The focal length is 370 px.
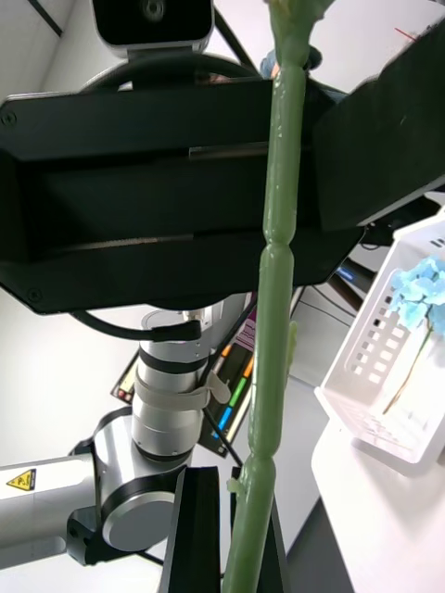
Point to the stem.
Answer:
[278,278]

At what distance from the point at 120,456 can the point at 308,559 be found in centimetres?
236.1

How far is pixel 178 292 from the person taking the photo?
11.4cm

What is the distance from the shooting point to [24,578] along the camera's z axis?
2383 millimetres

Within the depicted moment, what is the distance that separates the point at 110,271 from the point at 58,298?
0.71 inches

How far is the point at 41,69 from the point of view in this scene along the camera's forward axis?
7.656 feet

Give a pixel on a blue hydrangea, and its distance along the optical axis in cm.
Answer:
[421, 287], 54.4 cm

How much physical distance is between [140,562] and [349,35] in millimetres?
3581

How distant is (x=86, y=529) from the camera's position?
337 millimetres

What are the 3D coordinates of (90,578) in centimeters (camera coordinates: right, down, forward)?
(-84.4, 186.4, 238.7)

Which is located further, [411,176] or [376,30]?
[376,30]

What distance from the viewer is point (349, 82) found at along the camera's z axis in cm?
216.5

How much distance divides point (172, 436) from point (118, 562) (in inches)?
105.87

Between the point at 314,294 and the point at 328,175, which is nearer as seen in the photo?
the point at 328,175

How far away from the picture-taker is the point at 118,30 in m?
0.122

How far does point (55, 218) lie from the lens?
107mm

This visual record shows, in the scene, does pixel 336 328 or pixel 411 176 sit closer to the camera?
pixel 411 176

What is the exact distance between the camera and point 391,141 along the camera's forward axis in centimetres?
7.8

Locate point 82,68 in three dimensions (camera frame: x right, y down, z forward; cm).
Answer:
(-87.4, -148.2, 232.2)
